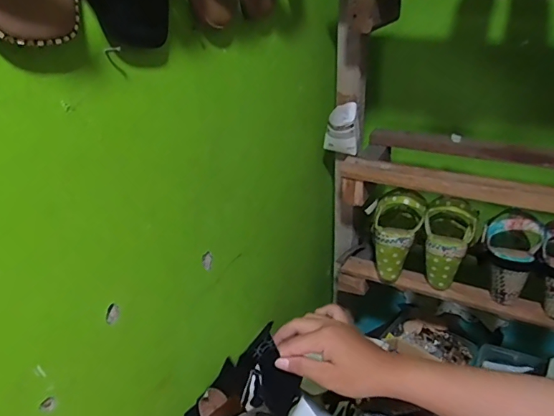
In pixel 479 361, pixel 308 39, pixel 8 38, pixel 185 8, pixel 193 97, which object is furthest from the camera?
pixel 479 361

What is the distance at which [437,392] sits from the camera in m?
0.422

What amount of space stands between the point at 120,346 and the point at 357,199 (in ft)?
1.507

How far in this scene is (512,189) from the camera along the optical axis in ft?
2.135

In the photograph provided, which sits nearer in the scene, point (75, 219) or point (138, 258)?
point (75, 219)

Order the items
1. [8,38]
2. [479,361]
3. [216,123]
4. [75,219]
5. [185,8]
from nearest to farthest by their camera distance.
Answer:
[8,38], [75,219], [185,8], [216,123], [479,361]

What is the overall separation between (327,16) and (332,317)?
23.34 inches

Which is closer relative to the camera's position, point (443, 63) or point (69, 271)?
point (69, 271)

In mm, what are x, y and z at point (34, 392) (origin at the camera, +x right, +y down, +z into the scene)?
(-200, 152, 379)

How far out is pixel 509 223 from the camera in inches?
26.84

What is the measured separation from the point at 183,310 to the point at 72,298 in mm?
173

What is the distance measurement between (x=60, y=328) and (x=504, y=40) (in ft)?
2.891

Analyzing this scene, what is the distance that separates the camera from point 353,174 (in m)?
0.743

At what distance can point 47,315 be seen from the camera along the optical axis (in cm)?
36.9

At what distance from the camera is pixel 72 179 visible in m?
0.373

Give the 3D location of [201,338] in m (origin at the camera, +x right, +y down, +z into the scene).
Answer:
(-0.096, 0.166, 0.585)

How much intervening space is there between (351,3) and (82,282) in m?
0.504

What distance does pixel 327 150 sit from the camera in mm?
819

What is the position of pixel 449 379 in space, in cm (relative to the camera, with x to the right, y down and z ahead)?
(15.8, 15.7, 42.3)

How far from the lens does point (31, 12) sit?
11.66 inches

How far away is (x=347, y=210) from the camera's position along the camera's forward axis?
0.847 meters

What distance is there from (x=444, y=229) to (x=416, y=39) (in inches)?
16.95
